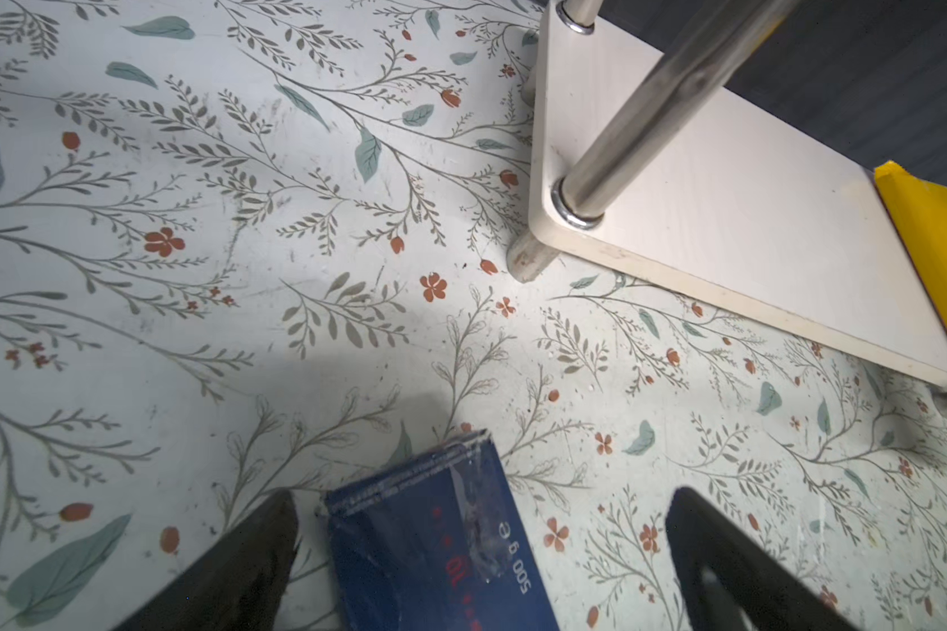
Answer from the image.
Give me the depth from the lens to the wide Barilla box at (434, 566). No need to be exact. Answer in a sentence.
In this image, the depth of the wide Barilla box is roughly 13 cm.

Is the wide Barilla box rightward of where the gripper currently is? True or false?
False

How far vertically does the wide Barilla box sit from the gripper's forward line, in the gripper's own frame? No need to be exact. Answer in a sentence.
To bring the jaws onto the wide Barilla box vertically in the wrist view, the gripper should travel 5 cm down.

